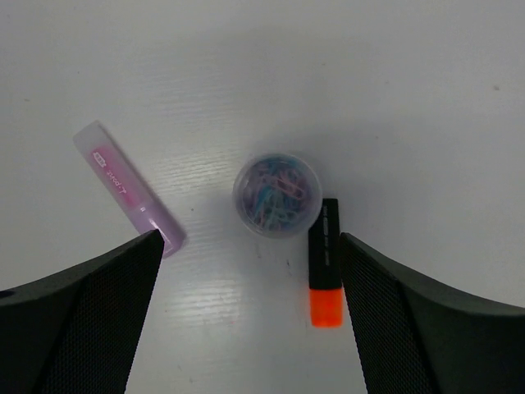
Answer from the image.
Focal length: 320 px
In the image, which direction should the orange-ended highlighter at column 323, row 234 be nudged to increase its distance from the pink highlighter at column 146, row 213, left or right?
right
If this image had been mistakenly mirrored left-to-right, on which side of the pink highlighter at column 146, row 213 would the orange-ended highlighter at column 323, row 234 appear, left or right?
left
